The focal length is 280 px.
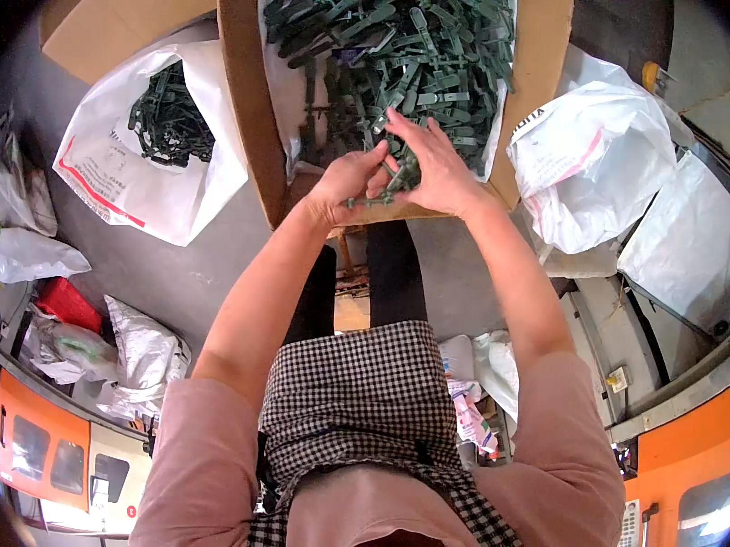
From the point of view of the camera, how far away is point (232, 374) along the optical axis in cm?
24.8

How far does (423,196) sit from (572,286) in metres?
1.088

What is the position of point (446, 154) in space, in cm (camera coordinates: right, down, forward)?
(10.0, -15.0, 31.8)

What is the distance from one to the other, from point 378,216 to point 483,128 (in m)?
0.296

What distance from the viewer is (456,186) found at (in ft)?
1.029

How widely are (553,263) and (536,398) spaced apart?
69.8 centimetres

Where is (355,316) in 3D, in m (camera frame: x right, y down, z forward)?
(-0.029, 0.133, 0.864)

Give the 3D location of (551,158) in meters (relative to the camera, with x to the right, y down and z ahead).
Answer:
(0.298, -0.190, 0.352)

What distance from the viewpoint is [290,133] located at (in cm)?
52.7

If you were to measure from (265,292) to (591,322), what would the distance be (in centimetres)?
126.3

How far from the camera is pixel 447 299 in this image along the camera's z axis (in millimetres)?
1251

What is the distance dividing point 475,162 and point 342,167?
394 millimetres

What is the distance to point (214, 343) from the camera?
0.254 meters

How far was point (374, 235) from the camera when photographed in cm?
65.9

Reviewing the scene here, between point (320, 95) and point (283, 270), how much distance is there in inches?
15.32

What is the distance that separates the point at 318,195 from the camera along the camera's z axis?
1.044ft

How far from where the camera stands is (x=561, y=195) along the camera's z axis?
527 millimetres

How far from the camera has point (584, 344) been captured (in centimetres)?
86.0
